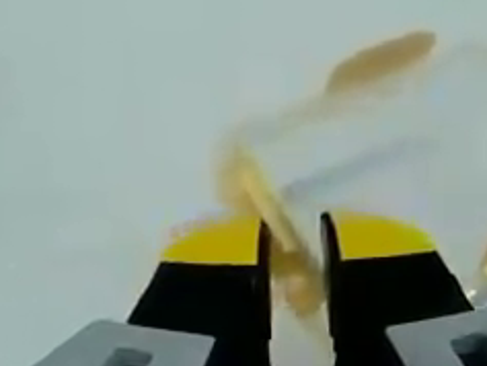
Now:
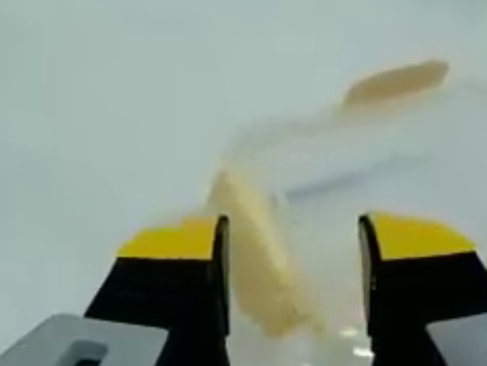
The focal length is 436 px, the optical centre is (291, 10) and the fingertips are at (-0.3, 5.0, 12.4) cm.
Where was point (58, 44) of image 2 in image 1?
[52, 69]
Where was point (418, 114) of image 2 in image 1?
[416, 85]
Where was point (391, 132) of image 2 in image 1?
[389, 108]
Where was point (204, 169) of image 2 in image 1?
[202, 170]
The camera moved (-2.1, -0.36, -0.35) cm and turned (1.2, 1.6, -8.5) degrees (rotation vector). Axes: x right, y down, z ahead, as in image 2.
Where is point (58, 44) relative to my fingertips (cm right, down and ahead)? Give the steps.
Same point in image 1: (52, 69)
Lens distortion: too large to triangulate
Estimated depth ≈ 28.5 cm
Right of the camera ≈ -17.0 cm
Down from the camera ≈ 2.5 cm
From the fingertips = (right, down, depth) - fingertips = (-17.0, 2.5, 28.5) - (-0.3, 5.0, 12.4) = (-16.7, -2.5, 16.1) cm
Would closing now pinch that exact spot? no
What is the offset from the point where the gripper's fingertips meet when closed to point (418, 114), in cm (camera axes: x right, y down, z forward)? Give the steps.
Same point in image 1: (416, 85)
Lens distortion: small
With the camera's turn undone = (416, 85) rotated by (-1.2, -1.6, 8.5) degrees = (390, 111)
Shift in x = 390 - 418 = -28 px
Pixels from centre = 390 - 291 = 99 px
Depth = (focal length · move right - pixels from centre · move ahead) / shift = (436 · (-2.1) - 99 · (-0.35)) / (-28) = (-915.6 - (-34.65)) / (-28) = -880.95 / (-28) = 31.5 cm
Right of the camera ≈ 9.6 cm
Down from the camera ≈ 7.9 cm
From the fingertips = (right, down, depth) - fingertips = (9.6, 7.9, 31.5) - (-0.3, 5.0, 12.4) = (9.9, 2.9, 19.1) cm
Would closing now pinch that exact spot? no
